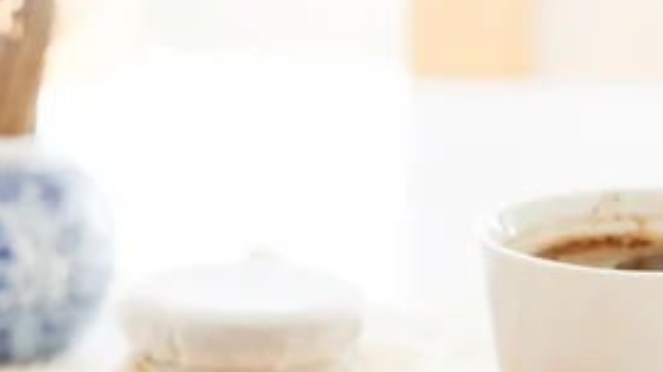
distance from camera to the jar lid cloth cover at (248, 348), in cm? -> 85.4 cm or so.
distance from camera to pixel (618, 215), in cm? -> 83.7 cm or so.
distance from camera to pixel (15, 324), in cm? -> 111.1 cm or so.
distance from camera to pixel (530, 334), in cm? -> 79.5 cm or so.
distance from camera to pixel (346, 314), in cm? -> 86.8 cm or so.
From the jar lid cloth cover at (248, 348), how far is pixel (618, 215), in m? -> Around 0.103 m.
